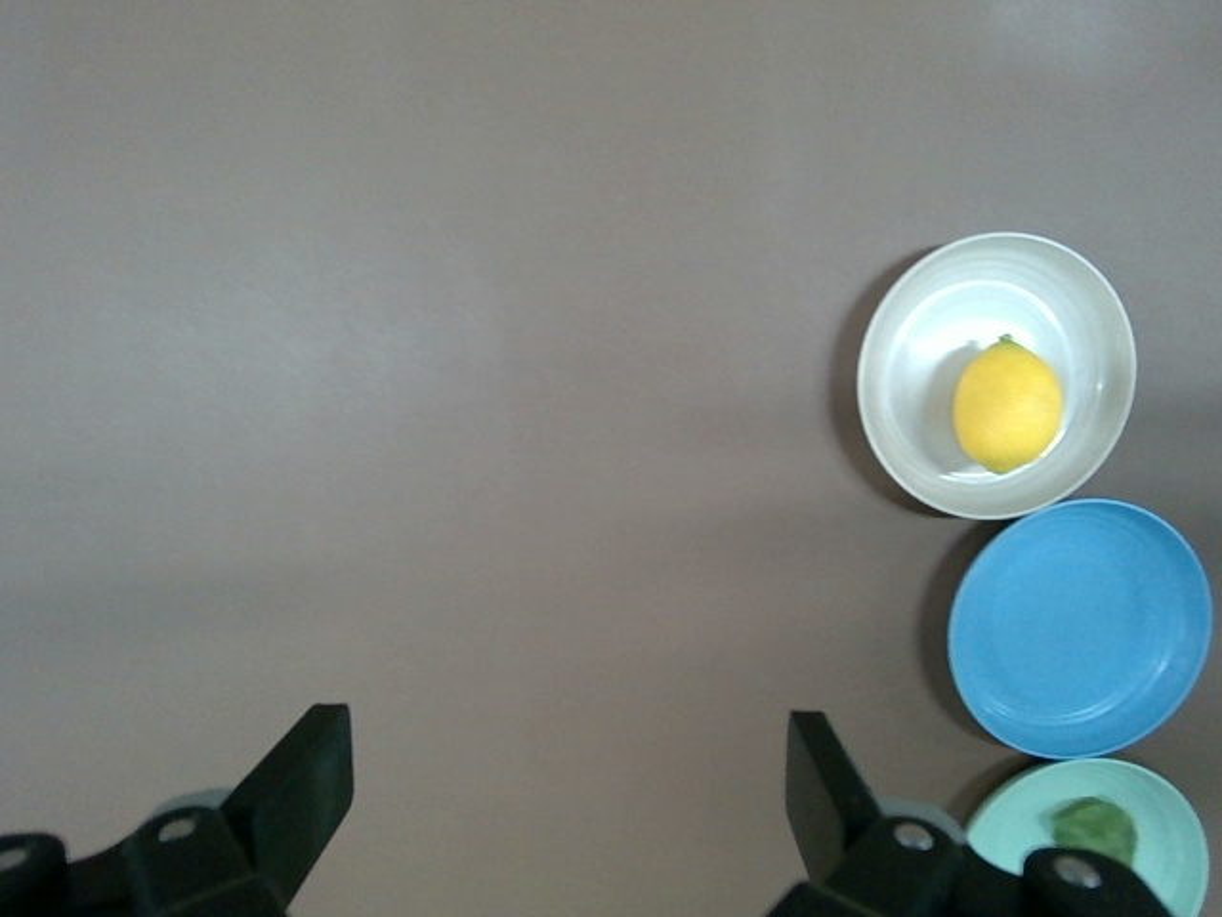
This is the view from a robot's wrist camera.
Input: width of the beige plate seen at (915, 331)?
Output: 19.7 centimeters
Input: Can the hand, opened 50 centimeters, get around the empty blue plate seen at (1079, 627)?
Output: Yes
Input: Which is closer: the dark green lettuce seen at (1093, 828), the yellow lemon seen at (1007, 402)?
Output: The yellow lemon
